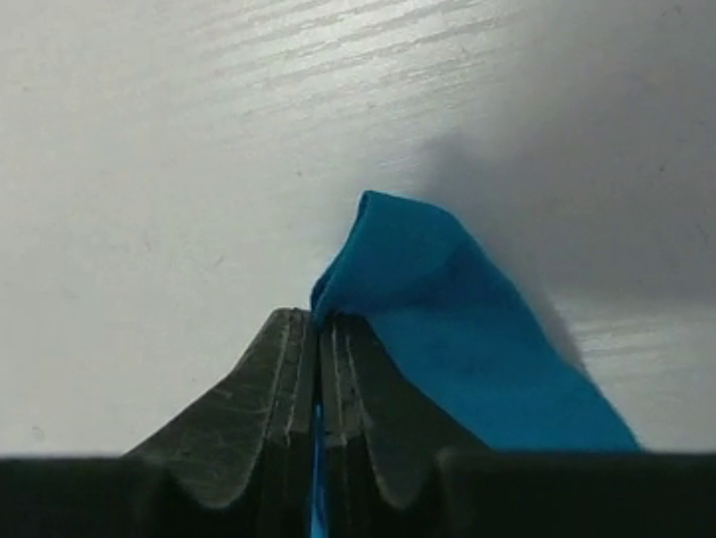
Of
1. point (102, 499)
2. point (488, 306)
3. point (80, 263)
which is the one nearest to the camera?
point (102, 499)

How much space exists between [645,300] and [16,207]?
0.479ft

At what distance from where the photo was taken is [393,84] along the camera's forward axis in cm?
14.3

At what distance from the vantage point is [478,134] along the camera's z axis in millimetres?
142

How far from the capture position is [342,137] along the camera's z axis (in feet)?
0.496

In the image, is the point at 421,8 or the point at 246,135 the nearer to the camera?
the point at 421,8

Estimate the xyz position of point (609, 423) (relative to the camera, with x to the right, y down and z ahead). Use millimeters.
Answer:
(49, 30, 157)

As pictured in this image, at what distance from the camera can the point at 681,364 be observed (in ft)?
0.488

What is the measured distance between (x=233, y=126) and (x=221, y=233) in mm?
26

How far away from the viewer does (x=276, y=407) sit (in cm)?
9.5

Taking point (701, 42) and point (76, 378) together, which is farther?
point (76, 378)

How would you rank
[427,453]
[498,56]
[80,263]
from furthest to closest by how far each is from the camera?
[80,263]
[498,56]
[427,453]

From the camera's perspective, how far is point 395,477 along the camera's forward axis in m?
0.072

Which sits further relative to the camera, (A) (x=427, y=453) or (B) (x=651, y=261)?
(B) (x=651, y=261)

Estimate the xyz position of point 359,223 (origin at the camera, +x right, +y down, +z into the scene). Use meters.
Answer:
(0.000, -0.009, 0.153)

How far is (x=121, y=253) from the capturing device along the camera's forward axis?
0.185 metres

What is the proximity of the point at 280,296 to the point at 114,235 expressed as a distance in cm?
4.4

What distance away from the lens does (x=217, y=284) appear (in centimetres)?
17.9

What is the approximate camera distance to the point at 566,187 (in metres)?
0.141

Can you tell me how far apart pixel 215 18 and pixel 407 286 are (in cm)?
6.4

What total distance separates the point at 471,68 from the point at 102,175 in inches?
3.50

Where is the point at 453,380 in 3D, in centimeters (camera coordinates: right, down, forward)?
(1.8, 2.2, 15.6)

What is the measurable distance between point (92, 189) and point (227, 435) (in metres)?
0.111
